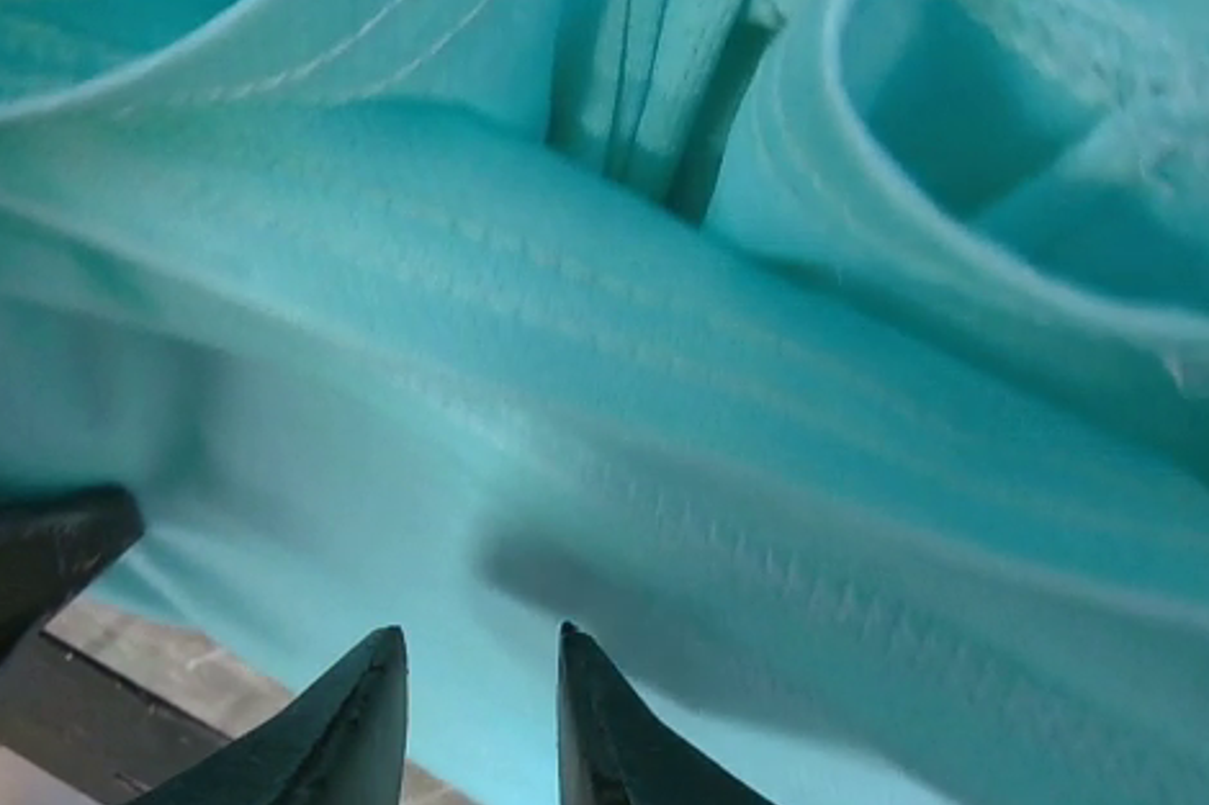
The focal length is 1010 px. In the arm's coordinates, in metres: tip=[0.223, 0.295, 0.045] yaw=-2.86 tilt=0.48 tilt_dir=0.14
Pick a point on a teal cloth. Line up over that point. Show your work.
Teal cloth: pixel (909, 443)
Going straight down, the gripper lands at: (548, 549)
Offset right in the image ≈ 0.046 m
Offset up in the image ≈ 0.045 m
Image right, in the arm's axes = (cos(yaw), sin(yaw)) = (cos(-2.86), sin(-2.86)) = (-0.961, -0.278)
Image up, in the arm's axes = (-sin(yaw), cos(yaw)) = (0.278, -0.961)
Move = offset right * image right + offset up * image up = 0.046 * (-0.961, -0.278) + 0.045 * (0.278, -0.961) = (-0.032, -0.056) m
New position = tip + move = (0.223, 0.295) + (-0.032, -0.056) = (0.191, 0.239) m
Distance to move = sqrt((-0.032)^2 + (-0.056)^2) = 0.064 m
Lined up to begin with (within 0.02 m)? 0.064 >= 0.02, so no
